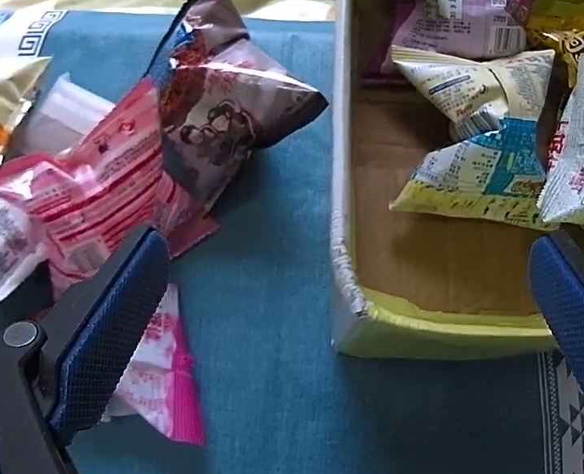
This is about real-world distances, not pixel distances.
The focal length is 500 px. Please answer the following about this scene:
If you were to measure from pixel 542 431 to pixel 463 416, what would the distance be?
5.2cm

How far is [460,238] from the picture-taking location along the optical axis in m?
0.295

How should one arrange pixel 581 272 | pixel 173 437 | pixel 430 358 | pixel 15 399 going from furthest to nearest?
1. pixel 430 358
2. pixel 173 437
3. pixel 581 272
4. pixel 15 399

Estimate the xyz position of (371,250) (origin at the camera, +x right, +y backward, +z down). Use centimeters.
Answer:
(4.7, -29.5, 0.9)

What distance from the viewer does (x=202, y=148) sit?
282 mm

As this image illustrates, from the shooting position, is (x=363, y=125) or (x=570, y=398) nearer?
(x=570, y=398)

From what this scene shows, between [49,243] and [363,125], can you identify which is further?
[363,125]

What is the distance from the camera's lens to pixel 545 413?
0.262 meters

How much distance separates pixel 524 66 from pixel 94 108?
0.277m

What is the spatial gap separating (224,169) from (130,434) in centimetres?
17.5

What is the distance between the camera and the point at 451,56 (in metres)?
0.279

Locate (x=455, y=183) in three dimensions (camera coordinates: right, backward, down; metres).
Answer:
(0.088, -0.258, -0.027)

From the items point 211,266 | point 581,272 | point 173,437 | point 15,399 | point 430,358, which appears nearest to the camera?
point 15,399

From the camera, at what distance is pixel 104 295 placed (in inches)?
3.81

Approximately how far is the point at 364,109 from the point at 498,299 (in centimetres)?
15.5

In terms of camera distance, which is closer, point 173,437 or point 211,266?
point 173,437

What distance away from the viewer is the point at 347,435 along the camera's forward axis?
10.62 inches

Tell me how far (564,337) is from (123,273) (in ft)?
0.316

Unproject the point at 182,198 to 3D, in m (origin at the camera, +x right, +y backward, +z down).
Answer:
(-0.067, -0.299, -0.022)

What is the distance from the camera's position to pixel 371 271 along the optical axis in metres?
0.291

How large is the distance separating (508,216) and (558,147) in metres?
0.053

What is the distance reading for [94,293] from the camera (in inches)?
3.78

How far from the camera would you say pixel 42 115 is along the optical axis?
0.308 meters
